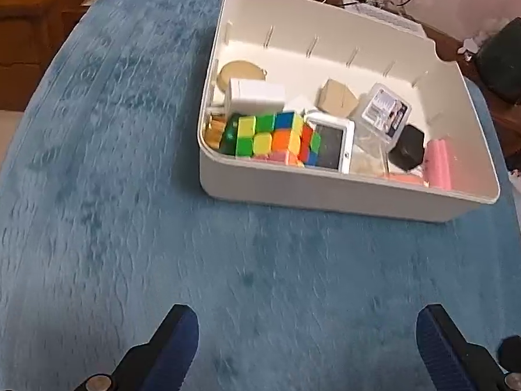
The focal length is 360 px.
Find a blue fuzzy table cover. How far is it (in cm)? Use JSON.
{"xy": [244, 269], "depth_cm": 31.2}
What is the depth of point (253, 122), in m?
0.301
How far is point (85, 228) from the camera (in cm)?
27.4
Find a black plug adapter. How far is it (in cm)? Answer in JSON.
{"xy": [406, 148], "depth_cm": 41.1}
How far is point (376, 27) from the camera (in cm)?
40.6
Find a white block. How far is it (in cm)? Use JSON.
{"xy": [254, 95], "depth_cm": 32.4}
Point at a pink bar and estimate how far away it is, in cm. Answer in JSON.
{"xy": [439, 165], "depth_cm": 41.6}
